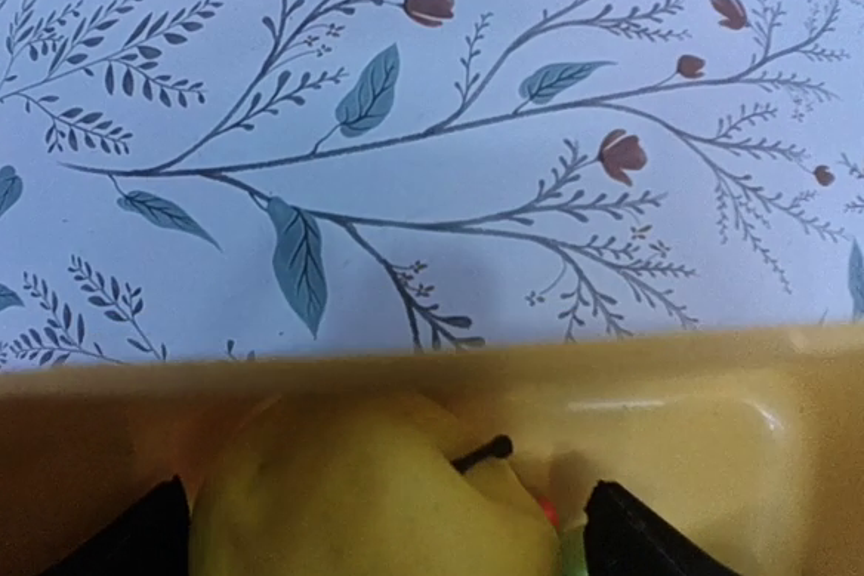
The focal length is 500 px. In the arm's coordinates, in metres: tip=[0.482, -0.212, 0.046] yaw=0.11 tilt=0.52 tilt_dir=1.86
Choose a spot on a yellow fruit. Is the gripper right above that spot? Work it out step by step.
Yellow fruit: pixel (361, 533)
Spot straight below the gripper: (387, 514)
Error right in the image ≈ -0.002 m
Error up in the image ≈ 0.005 m (measured in the arm's xy plane; from this camera angle, the point appears below the landing spot)
Image right, in the arm's axes = (cos(yaw), sin(yaw)) = (cos(0.11), sin(0.11)) = (0.994, 0.110)
Image up, in the arm's axes = (-sin(yaw), cos(yaw)) = (-0.110, 0.994)
Move = error right × image right + error up × image up = -0.002 × (0.994, 0.110) + 0.005 × (-0.110, 0.994) = (-0.003, 0.005) m
Goal = tip + move = (0.482, -0.212) + (-0.003, 0.005) = (0.479, -0.207) m
Distance to move = √((-0.003)² + 0.005²) = 0.006 m
Lined up (within 0.02 m)? 0.006 < 0.02, so yes
